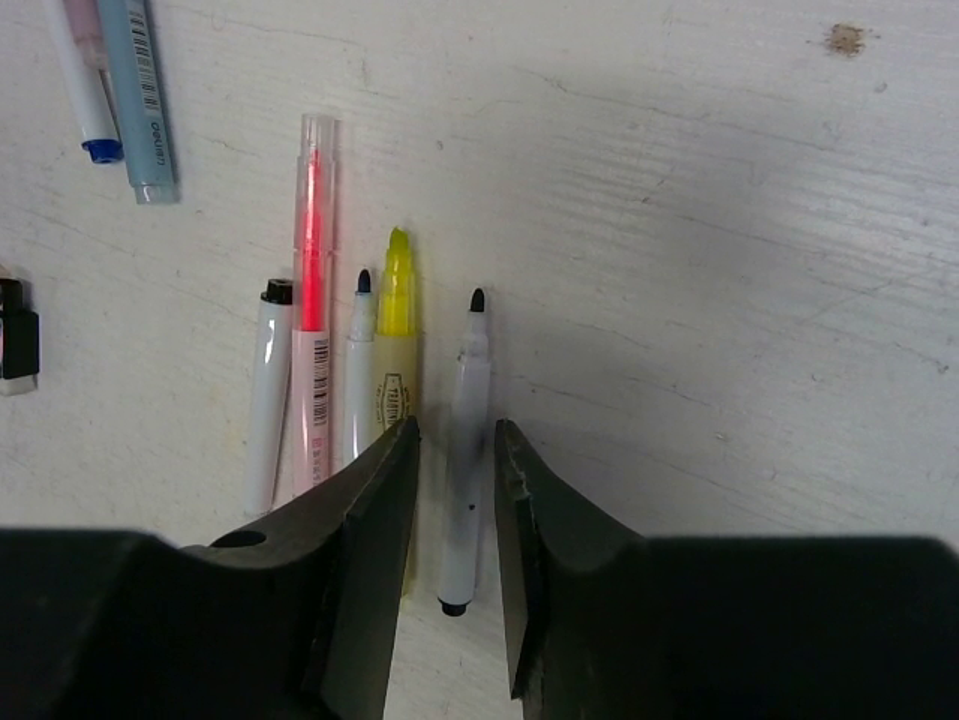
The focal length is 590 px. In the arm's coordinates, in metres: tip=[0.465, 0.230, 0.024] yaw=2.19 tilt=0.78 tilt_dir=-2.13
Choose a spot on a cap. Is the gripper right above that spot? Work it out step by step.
Cap: pixel (277, 293)
Spot straight below the gripper: (455, 433)
Offset right in the image: about -0.050 m
Offset up in the image: about 0.035 m
Image right, in the arm's axes = (cos(yaw), sin(yaw)) = (cos(2.19), sin(2.19)) = (-0.580, 0.814)
Image up, in the arm's axes = (-sin(yaw), cos(yaw)) = (-0.814, -0.580)
Move = offset right * image right + offset up * image up = -0.050 * (-0.580, 0.814) + 0.035 * (-0.814, -0.580) = (0.001, -0.061) m
New position = tip + move = (0.465, 0.230) + (0.001, -0.061) = (0.466, 0.169) m
Length of the move = sqrt(0.001^2 + (-0.061)^2) = 0.061 m
Lined up (within 0.02 m)? 0.061 >= 0.02, so no
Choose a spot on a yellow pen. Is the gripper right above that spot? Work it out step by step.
Yellow pen: pixel (394, 341)
Spot straight below the gripper: (455, 433)
Offset right in the image: about -0.015 m
Offset up in the image: about 0.023 m
Image right, in the arm's axes = (cos(yaw), sin(yaw)) = (cos(2.19), sin(2.19)) = (-0.580, 0.814)
Image up, in the arm's axes = (-sin(yaw), cos(yaw)) = (-0.814, -0.580)
Move = offset right * image right + offset up * image up = -0.015 * (-0.580, 0.814) + 0.023 * (-0.814, -0.580) = (-0.010, -0.026) m
New position = tip + move = (0.465, 0.230) + (-0.010, -0.026) = (0.455, 0.204) m
Length of the move = sqrt((-0.010)^2 + (-0.026)^2) = 0.028 m
Lined up (within 0.02 m)? 0.028 >= 0.02, so no
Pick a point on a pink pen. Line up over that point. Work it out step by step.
Pink pen: pixel (318, 164)
Spot straight below the gripper: (455, 433)
Offset right in the image: about -0.038 m
Offset up in the image: about 0.068 m
Image right, in the arm's axes = (cos(yaw), sin(yaw)) = (cos(2.19), sin(2.19)) = (-0.580, 0.814)
Image up, in the arm's axes = (-sin(yaw), cos(yaw)) = (-0.814, -0.580)
Move = offset right * image right + offset up * image up = -0.038 * (-0.580, 0.814) + 0.068 * (-0.814, -0.580) = (-0.033, -0.070) m
New position = tip + move = (0.465, 0.230) + (-0.033, -0.070) = (0.432, 0.160) m
Length of the move = sqrt((-0.033)^2 + (-0.070)^2) = 0.077 m
Lined up already (within 0.02 m)? 0.077 >= 0.02, so no
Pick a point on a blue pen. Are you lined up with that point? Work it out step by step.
Blue pen: pixel (125, 23)
Spot straight below the gripper: (455, 433)
Offset right in the image: about -0.092 m
Offset up in the image: about 0.105 m
Image right, in the arm's axes = (cos(yaw), sin(yaw)) = (cos(2.19), sin(2.19)) = (-0.580, 0.814)
Image up, in the arm's axes = (-sin(yaw), cos(yaw)) = (-0.814, -0.580)
Move = offset right * image right + offset up * image up = -0.092 * (-0.580, 0.814) + 0.105 * (-0.814, -0.580) = (-0.032, -0.136) m
New position = tip + move = (0.465, 0.230) + (-0.032, -0.136) = (0.433, 0.094) m
Length of the move = sqrt((-0.032)^2 + (-0.136)^2) = 0.140 m
Lined up (within 0.02 m)? 0.140 >= 0.02, so no
